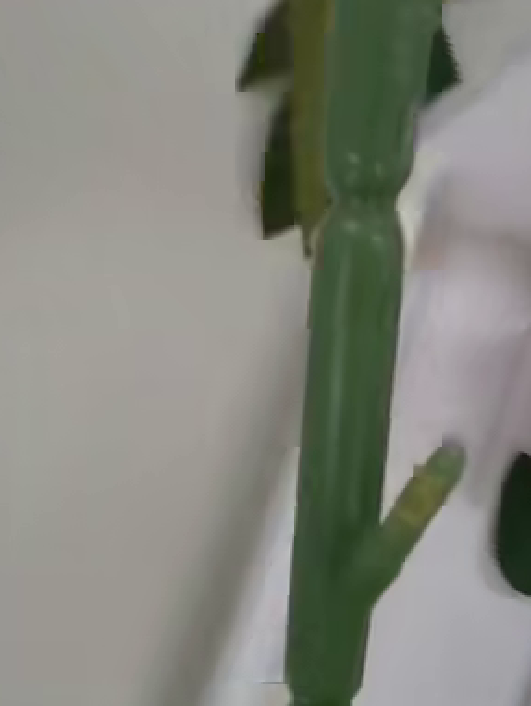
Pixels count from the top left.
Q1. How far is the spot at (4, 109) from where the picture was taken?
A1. It's about 31.8 cm away.

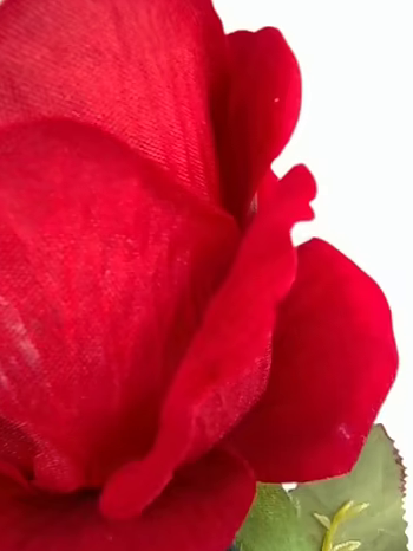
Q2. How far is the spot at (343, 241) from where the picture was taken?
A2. It's about 34.6 cm away.

